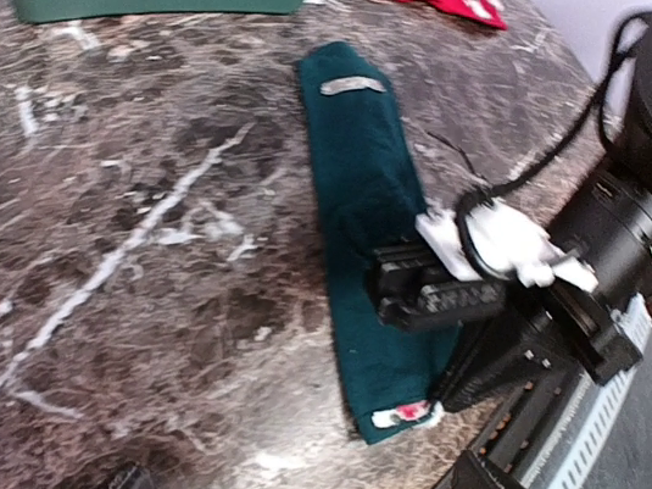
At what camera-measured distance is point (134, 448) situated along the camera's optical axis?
0.163 m

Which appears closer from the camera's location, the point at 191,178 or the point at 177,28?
the point at 191,178

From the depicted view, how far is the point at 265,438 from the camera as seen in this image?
0.189 metres

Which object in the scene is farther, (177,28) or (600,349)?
(177,28)

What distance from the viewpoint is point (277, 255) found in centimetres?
22.4

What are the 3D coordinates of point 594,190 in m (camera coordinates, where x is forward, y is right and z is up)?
(0.160, 0.120, 0.025)

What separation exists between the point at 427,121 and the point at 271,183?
0.146 m

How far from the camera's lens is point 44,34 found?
20.6cm

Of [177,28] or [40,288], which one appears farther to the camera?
[177,28]

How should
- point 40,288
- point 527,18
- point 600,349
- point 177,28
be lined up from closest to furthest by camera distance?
1. point 600,349
2. point 40,288
3. point 177,28
4. point 527,18

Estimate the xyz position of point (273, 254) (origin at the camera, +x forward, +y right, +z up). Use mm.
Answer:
(223, -28, -5)

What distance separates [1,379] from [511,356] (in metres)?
0.237

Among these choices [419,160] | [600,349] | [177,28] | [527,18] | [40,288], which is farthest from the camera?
[527,18]

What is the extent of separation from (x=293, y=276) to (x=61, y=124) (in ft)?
0.515

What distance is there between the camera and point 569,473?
26.0 cm

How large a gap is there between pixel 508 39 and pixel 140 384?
1.671ft

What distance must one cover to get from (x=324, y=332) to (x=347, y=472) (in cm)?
7.8

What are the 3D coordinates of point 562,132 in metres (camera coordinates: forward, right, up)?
(0.409, 0.266, 0.127)

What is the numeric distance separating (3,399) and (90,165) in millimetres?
128

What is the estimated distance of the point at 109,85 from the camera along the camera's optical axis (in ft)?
0.703

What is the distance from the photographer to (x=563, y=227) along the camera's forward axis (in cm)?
16.8

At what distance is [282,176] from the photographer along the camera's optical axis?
0.241 meters

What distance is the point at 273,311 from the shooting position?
0.213 meters
